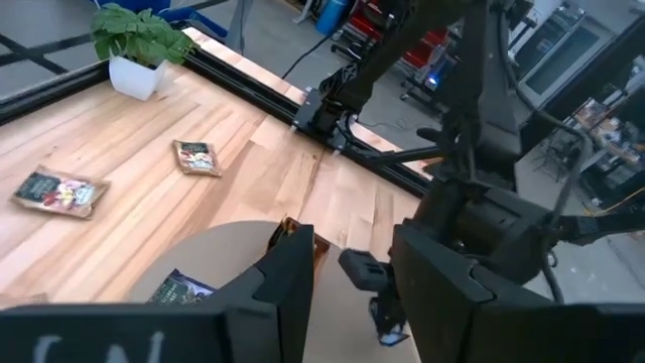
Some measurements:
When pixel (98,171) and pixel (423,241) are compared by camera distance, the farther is pixel (98,171).
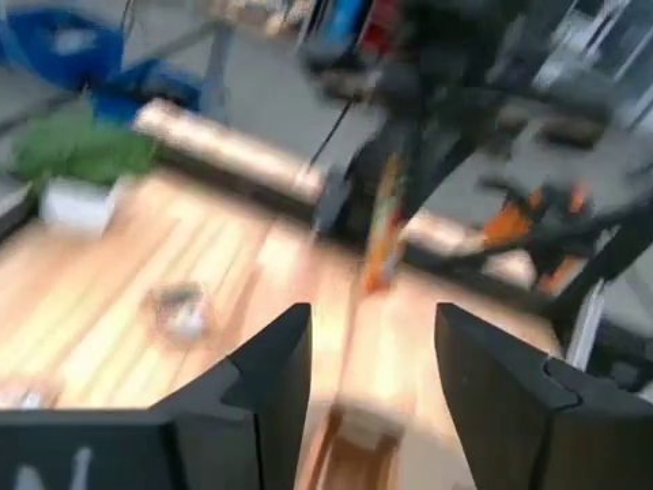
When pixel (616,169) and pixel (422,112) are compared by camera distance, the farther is pixel (616,169).
